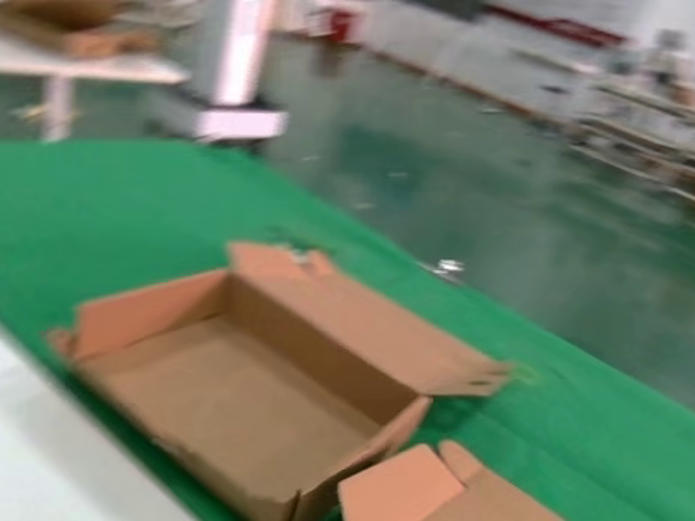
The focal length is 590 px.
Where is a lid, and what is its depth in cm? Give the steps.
Position in the image: (375, 328)
Edge pixels: (236, 243), (486, 393)
Size in the image = sqrt((486 - 236)^2 + (393 - 243)^2) = 292 px
Physical size ≈ 31.0 cm
Distance = focal length * physical size / size in the image = 590 * 31.0 / 292 = 62.6 cm
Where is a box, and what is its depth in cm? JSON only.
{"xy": [274, 373], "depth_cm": 55.8}
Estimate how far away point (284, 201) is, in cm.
97.3
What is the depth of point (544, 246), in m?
3.91
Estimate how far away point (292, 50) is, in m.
6.72
